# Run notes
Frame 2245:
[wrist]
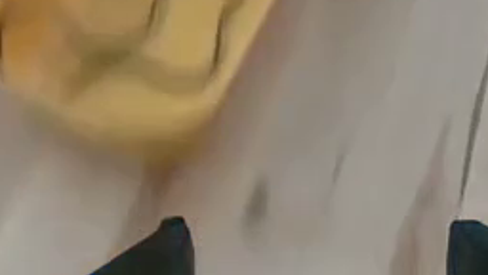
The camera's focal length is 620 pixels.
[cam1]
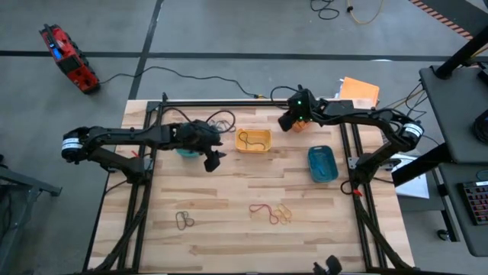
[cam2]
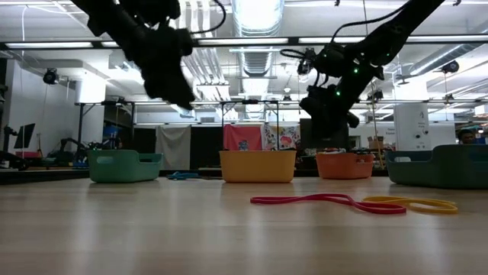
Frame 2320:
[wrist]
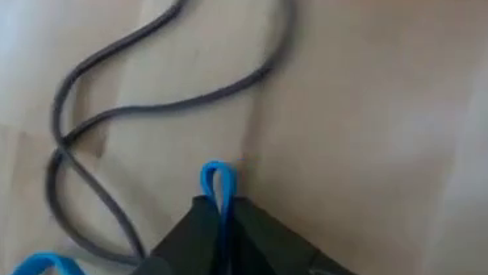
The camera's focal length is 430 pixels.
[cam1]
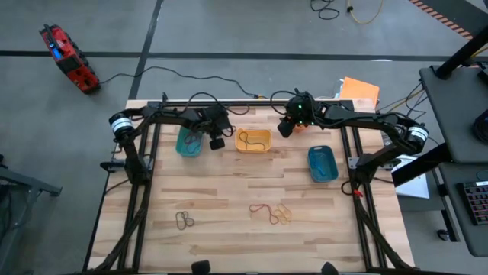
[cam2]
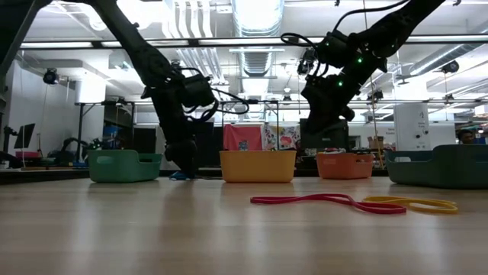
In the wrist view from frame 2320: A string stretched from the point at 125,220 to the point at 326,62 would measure 2.7 inches.
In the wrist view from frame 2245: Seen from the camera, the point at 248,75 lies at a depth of 11.0 inches.
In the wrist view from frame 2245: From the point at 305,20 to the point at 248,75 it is 1.6 inches.
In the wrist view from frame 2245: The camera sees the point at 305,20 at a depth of 11.6 inches.
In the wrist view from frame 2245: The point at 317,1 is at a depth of 11.8 inches.
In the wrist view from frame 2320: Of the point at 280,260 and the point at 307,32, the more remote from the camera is the point at 307,32.
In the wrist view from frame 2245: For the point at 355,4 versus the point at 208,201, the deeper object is the point at 355,4.
